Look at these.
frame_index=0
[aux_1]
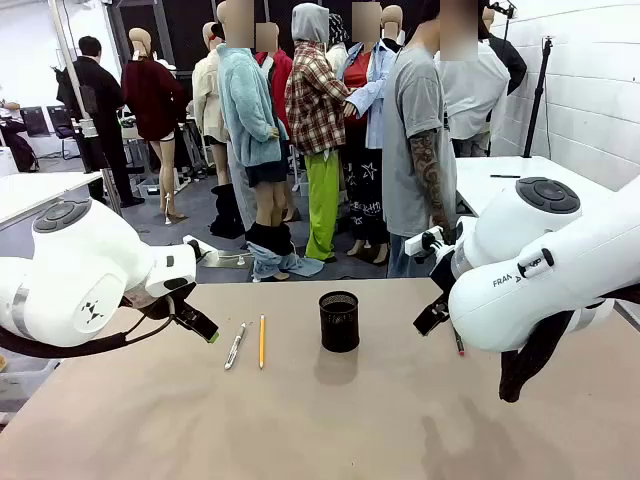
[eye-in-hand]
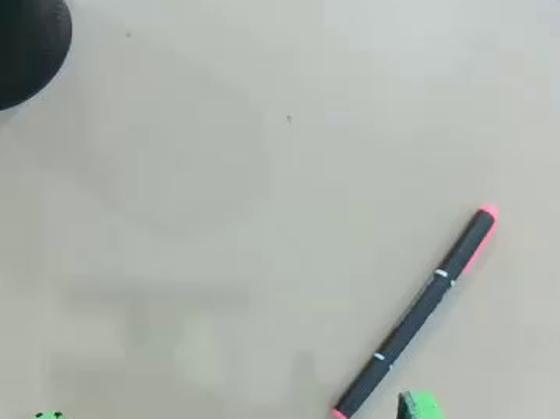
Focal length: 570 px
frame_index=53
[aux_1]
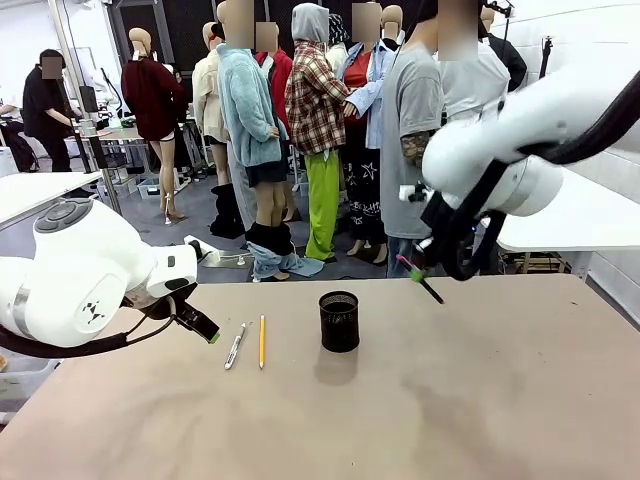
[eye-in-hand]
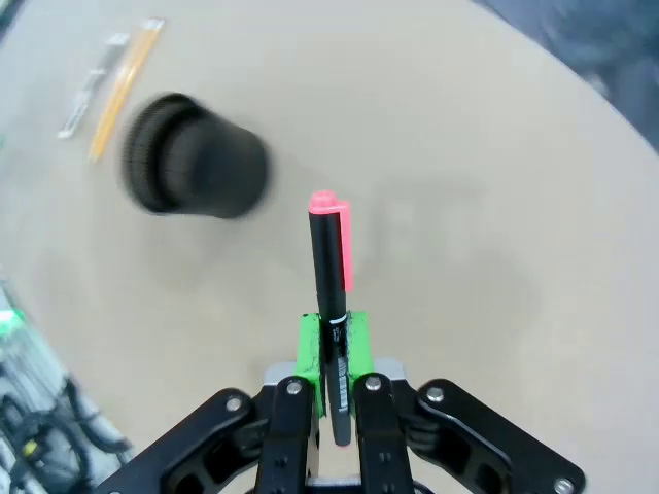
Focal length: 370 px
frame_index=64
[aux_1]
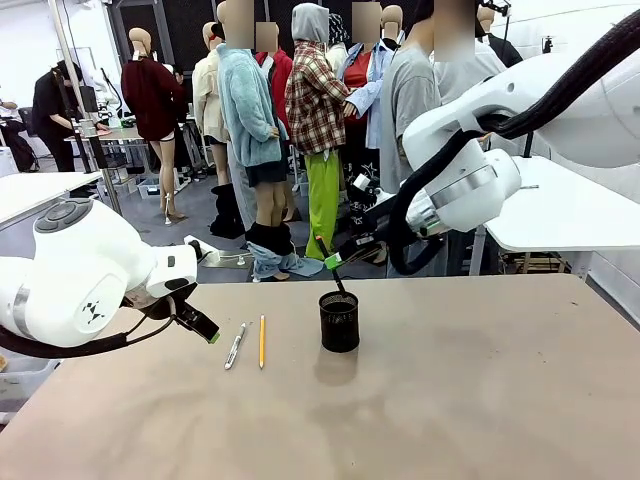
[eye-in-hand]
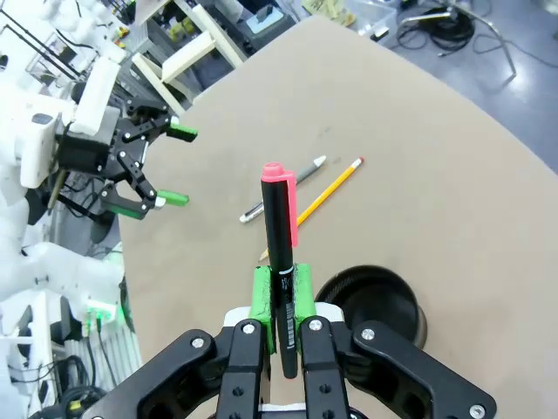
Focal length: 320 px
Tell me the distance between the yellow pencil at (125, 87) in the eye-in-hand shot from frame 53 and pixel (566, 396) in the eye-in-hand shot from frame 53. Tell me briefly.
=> Around 53.6 cm, point to point.
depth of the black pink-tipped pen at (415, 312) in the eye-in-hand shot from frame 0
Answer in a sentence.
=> It's roughly 25.8 cm from the lens.
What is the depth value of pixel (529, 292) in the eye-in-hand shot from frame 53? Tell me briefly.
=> Somewhere near 27.3 cm.
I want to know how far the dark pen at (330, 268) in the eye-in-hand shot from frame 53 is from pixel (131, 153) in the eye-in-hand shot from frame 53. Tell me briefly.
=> Just about 18.8 cm.
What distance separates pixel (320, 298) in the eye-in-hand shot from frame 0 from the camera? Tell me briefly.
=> Approximately 25.4 cm.
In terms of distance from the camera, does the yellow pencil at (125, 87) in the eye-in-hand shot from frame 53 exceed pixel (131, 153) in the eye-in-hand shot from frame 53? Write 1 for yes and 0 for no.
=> 1
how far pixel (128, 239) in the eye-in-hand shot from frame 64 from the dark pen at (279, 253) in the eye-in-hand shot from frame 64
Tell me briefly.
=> Close to 51.9 cm.
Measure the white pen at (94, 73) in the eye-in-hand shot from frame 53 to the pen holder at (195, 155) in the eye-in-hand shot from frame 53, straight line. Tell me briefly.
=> Around 21.9 cm, point to point.
